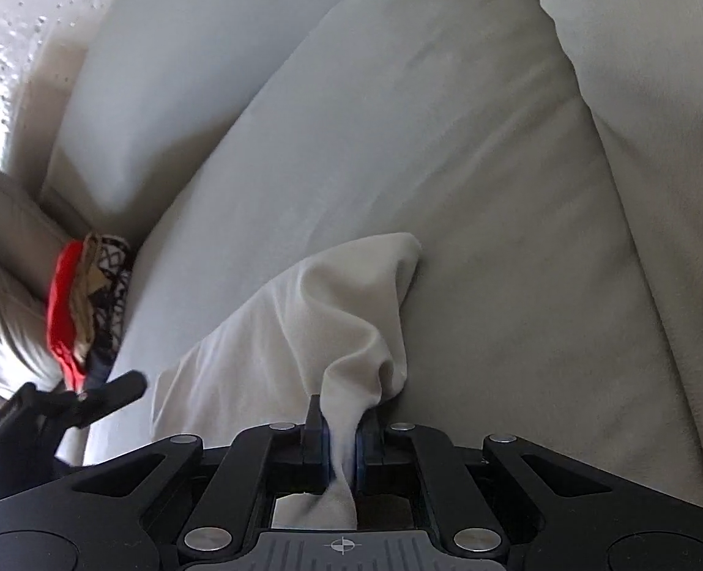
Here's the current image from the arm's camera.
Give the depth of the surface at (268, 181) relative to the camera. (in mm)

approximately 342 mm

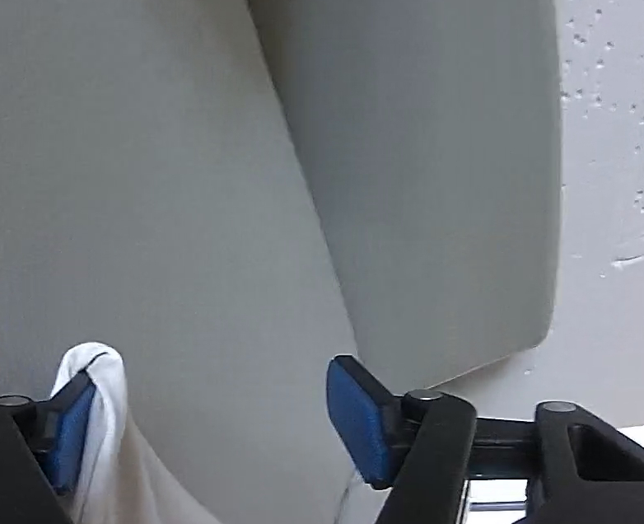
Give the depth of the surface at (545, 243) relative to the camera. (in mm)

approximately 595 mm

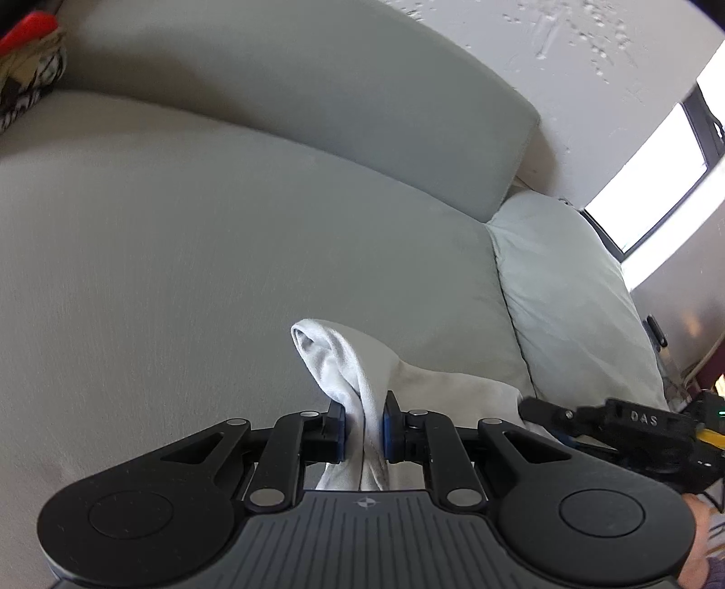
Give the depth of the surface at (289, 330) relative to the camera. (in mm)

approximately 191 mm

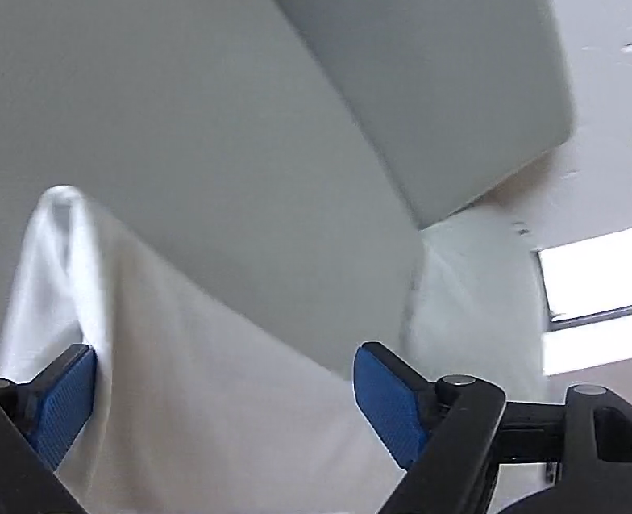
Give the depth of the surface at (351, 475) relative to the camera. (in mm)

approximately 348 mm

